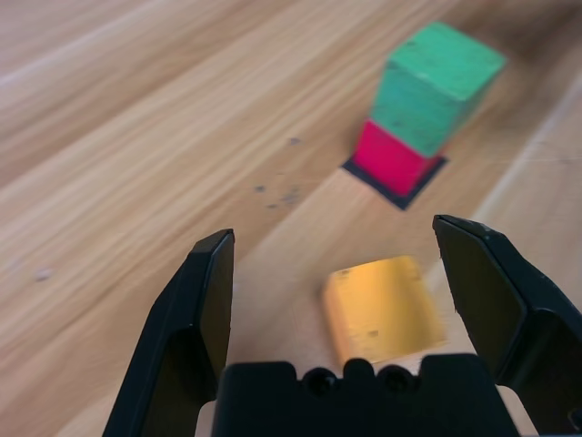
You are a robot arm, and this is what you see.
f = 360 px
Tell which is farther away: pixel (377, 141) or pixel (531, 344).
Pixel (377, 141)
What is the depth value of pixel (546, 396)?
7.3 cm
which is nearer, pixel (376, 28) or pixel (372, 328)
Pixel (372, 328)
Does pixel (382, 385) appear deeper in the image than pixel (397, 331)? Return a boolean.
False
